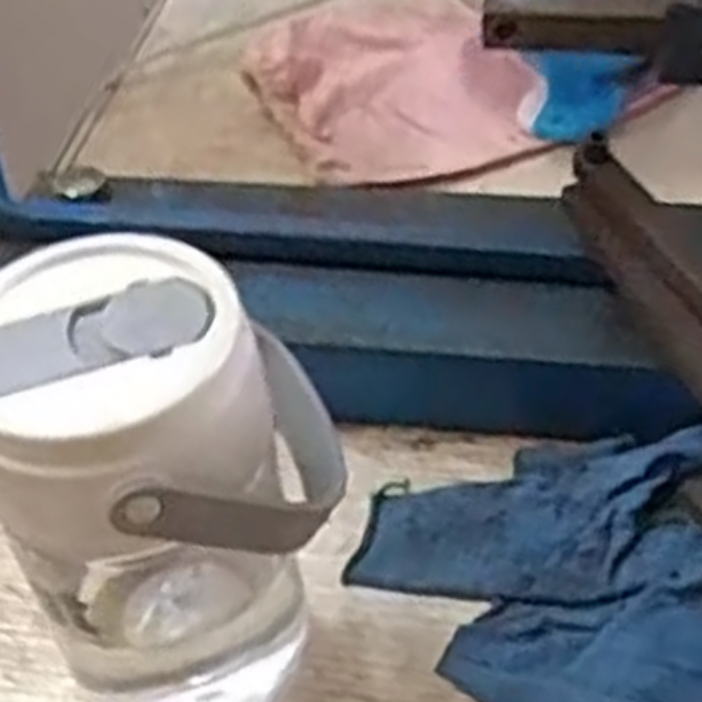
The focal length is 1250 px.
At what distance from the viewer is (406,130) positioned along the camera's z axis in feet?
2.11

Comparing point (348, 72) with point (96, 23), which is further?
point (96, 23)

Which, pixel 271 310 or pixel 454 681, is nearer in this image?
pixel 454 681

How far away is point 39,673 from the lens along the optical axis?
0.42 m

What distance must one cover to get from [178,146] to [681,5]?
1.083 feet

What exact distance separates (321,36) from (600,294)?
0.918ft

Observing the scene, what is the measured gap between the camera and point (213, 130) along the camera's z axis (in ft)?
2.17

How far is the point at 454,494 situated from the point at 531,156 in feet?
0.73

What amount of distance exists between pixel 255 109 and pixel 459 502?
0.28 m

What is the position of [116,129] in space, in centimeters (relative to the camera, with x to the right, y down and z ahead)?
(-12.6, -11.8, 68.2)

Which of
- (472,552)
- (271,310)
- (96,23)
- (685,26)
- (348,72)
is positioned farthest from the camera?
(96,23)

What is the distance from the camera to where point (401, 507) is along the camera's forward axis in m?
0.46

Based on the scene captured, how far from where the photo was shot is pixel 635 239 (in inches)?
17.22

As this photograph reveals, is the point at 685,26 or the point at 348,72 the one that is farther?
the point at 348,72

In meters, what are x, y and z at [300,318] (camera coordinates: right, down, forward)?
(-0.019, -0.012, 0.481)

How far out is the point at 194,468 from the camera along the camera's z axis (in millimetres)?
307

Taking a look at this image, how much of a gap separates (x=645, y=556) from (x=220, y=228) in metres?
0.21

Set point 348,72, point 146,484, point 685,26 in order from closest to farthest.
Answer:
point 146,484 → point 685,26 → point 348,72

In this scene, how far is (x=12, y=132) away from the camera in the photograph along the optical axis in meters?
0.96

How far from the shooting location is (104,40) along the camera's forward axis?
2.934 ft

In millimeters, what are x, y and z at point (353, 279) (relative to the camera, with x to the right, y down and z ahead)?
(1, -28, 492)

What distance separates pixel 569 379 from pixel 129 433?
0.21 m

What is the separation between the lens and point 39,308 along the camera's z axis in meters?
0.33
